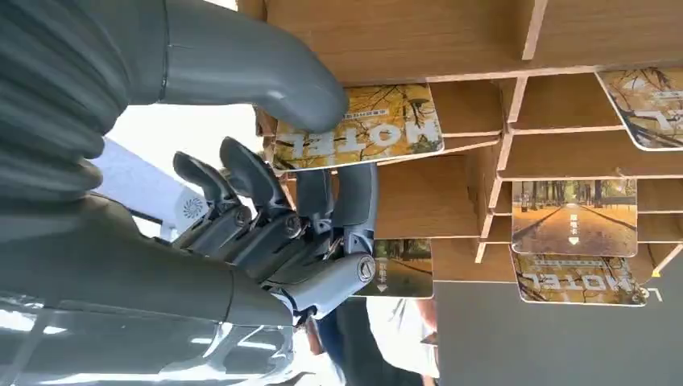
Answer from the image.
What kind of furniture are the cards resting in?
A wooden rack with compartments
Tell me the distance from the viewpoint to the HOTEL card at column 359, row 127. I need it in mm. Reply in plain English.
Roughly 121 mm from the viewpoint.
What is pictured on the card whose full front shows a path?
It shows a path running between trees in orange-brown autumn colours, with small white markings in the middle.
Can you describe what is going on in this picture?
A dark grey robotic hand reaches toward a card printed with autumn scenery at a wooden rack with many compartments. Several similar cards stick out of other slots. The view appears upside down, with part of a person visible in the background near the bottom.
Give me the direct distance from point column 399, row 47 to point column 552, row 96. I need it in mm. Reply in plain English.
Close to 67 mm.
